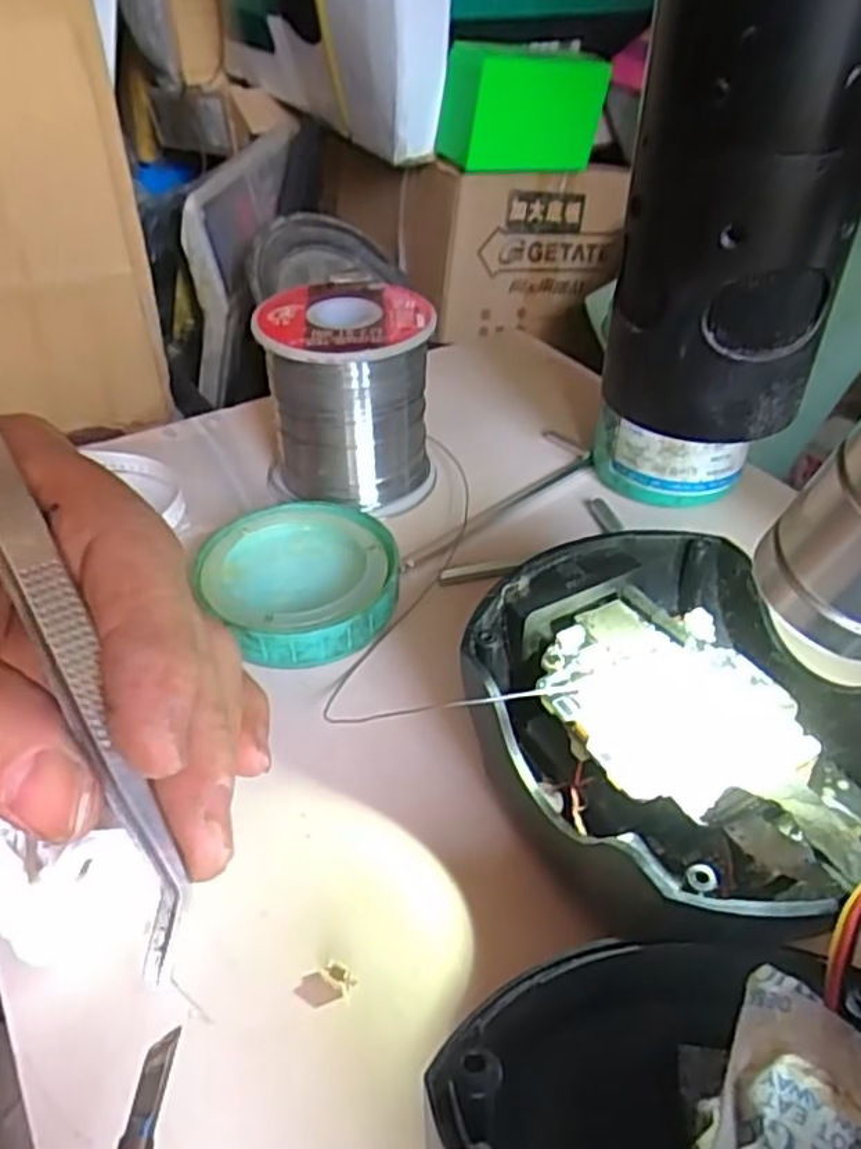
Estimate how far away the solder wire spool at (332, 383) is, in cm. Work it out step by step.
Edge pixels: (365, 281), (363, 511)
True size ≈ 8.7 cm
Apparent size = sqrt((365 - 363)^2 + (511 - 281)^2) = 230 px
Focal length ≈ 820 px
Distance = focal length * true size / apparent size = 820 * 8.7 / 230 = 31.0 cm
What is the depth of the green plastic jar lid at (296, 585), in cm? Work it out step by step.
Edge pixels: (191, 580), (400, 580)
True size ≈ 6.9 cm
Apparent size = 400 - 191 = 209 px
Distance = focal length * true size / apparent size = 820 * 6.9 / 209 = 27.1 cm
